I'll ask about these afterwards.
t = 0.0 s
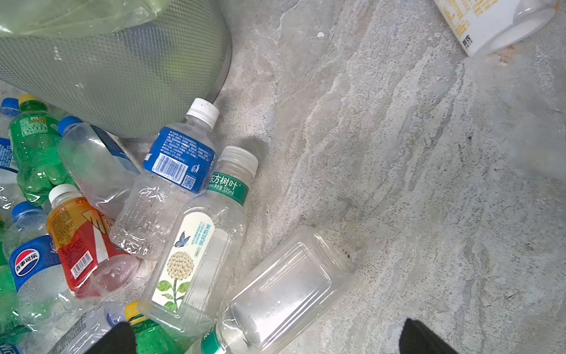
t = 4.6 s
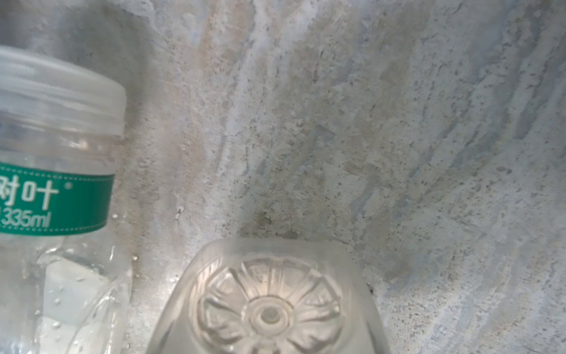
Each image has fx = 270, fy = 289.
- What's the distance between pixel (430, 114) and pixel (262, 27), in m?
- 0.072 meters.
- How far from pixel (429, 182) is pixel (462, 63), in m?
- 0.043 meters.
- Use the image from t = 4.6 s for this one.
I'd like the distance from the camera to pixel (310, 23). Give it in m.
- 0.106 meters.
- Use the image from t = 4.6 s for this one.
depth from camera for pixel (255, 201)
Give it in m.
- 0.116 meters.
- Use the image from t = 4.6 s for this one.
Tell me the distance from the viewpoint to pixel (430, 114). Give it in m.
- 0.111 meters.
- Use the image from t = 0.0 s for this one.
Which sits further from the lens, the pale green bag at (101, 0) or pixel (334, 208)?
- Pixel (334, 208).
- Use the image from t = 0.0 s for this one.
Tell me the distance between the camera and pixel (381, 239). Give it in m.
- 0.257 meters.
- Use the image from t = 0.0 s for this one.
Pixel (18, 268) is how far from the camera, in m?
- 0.271 meters.
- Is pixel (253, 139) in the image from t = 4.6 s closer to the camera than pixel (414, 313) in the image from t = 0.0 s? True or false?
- True.
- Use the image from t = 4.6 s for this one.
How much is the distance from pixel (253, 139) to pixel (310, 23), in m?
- 0.046 meters.
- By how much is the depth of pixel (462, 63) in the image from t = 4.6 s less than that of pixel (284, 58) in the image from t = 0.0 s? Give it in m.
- 0.227 meters.
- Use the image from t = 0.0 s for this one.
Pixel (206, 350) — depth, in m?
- 0.224 meters.
